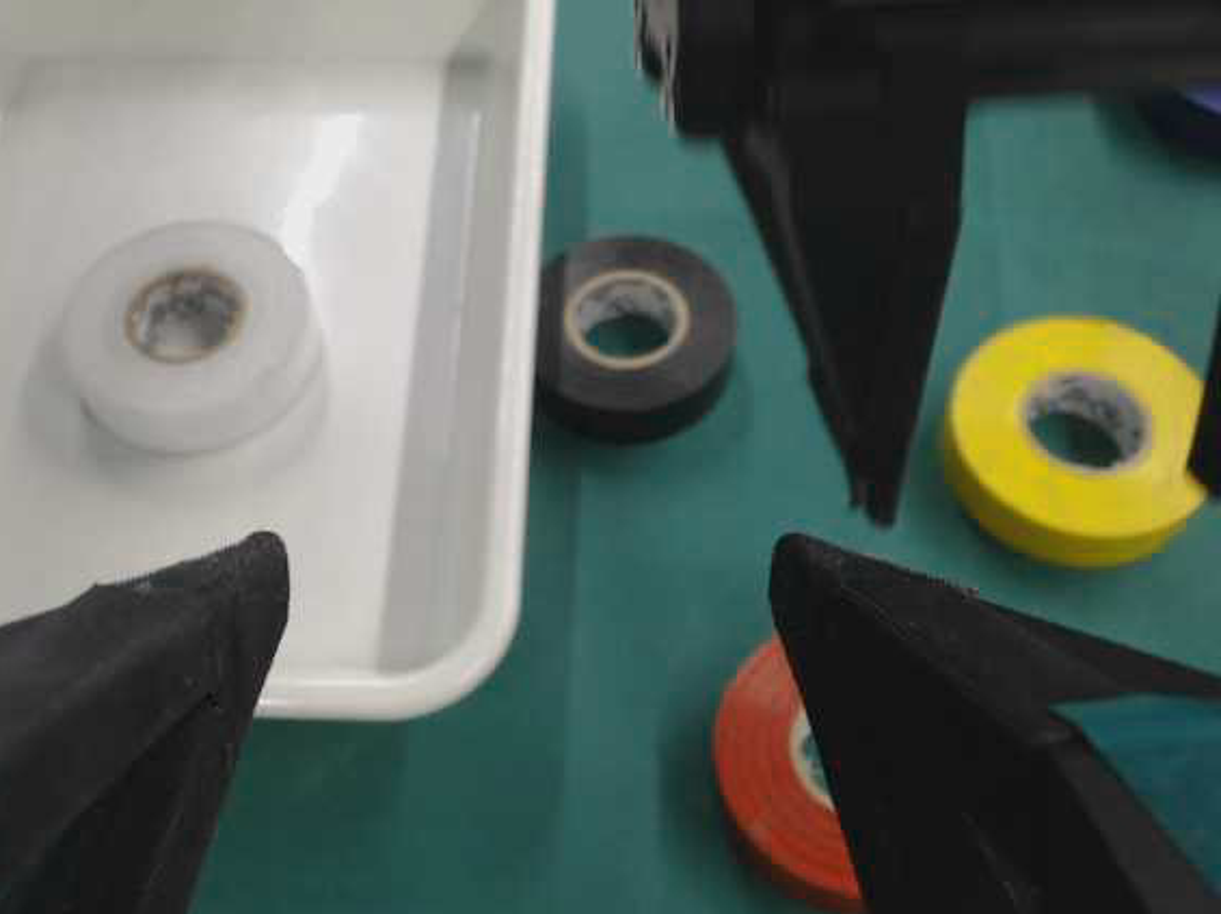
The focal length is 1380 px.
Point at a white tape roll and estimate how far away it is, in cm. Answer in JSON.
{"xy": [191, 329], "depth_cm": 43.1}
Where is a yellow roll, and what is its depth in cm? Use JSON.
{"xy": [1064, 513], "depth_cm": 37.4}
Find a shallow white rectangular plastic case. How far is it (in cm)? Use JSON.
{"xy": [33, 130], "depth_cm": 49.4}
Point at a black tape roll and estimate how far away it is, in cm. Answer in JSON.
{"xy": [647, 398], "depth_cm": 40.2}
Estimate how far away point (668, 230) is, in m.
0.455
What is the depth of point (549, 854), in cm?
35.2
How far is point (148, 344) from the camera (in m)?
0.419
